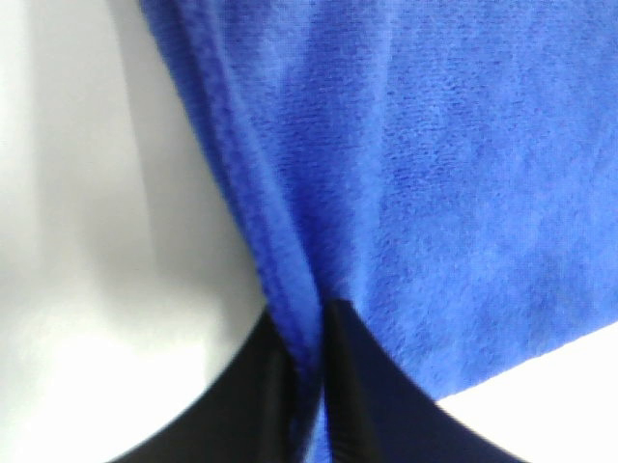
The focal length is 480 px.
[request] How far does the point at [87, 177] lie from the point of view of this shot?
[reply] 104 mm
[request] How far does the point at [388, 344] lie from the point of view of this shot?
[reply] 144 mm
[request] How far does the point at [300, 304] lie from the point of view of this shot?
[reply] 113 mm
[request] How far does the point at [55, 396] lie from the point of view of this shot?
[reply] 117 mm
